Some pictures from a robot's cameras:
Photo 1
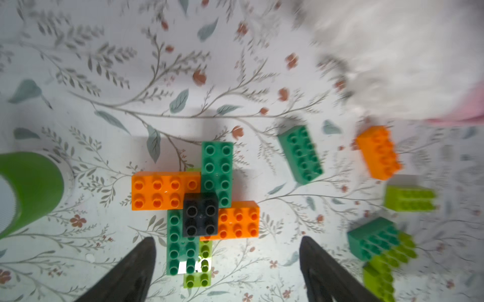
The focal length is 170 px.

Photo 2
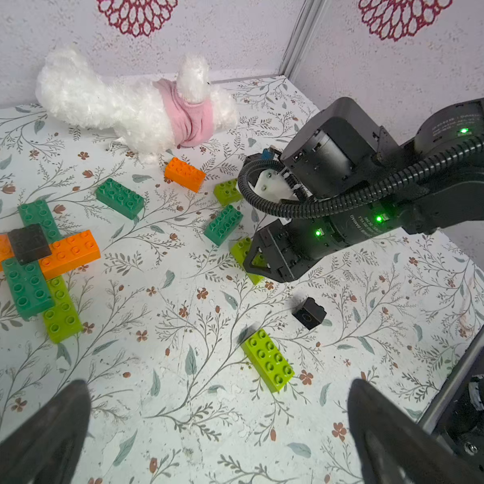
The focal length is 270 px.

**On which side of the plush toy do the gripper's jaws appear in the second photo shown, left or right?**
Right

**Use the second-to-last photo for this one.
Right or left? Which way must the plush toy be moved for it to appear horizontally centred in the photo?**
Left

